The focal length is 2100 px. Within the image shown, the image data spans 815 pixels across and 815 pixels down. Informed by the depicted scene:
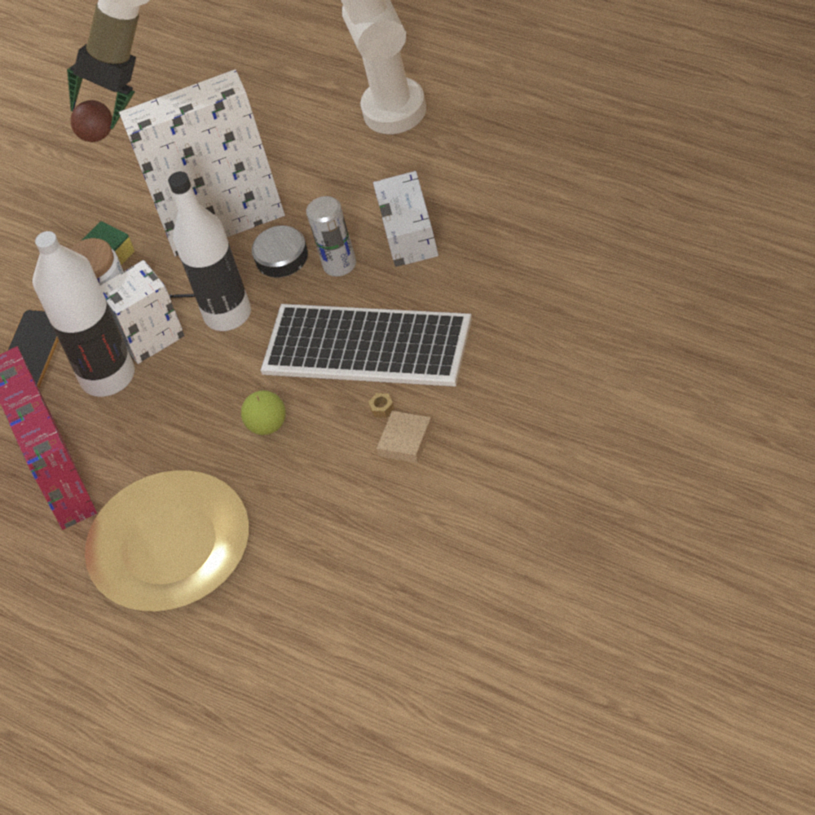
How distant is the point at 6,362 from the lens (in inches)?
120.27

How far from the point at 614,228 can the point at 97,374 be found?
2.687 ft

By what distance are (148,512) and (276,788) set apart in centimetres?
50.4

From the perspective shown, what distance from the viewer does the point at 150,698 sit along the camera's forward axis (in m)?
2.86

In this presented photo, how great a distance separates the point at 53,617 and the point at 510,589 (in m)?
0.65

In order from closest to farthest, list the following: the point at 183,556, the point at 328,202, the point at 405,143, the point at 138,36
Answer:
the point at 183,556
the point at 328,202
the point at 405,143
the point at 138,36

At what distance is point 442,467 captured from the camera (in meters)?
3.01

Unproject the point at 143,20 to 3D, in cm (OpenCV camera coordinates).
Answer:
(-46.8, -68.4, 371.7)

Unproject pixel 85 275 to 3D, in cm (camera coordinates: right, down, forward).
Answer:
(-46.4, -19.1, 303.1)

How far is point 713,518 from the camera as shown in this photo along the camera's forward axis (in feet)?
9.46

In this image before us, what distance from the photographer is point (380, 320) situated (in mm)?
3180

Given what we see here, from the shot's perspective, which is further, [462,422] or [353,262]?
[353,262]

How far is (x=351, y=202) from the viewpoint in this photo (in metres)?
3.36

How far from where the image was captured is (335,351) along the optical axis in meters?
3.16

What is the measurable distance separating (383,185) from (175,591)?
0.74 meters

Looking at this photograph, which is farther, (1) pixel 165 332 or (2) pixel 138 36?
(2) pixel 138 36

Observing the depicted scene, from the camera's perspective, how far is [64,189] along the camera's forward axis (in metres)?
3.49

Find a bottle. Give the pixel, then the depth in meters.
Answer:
[208, 260], 3.116 meters
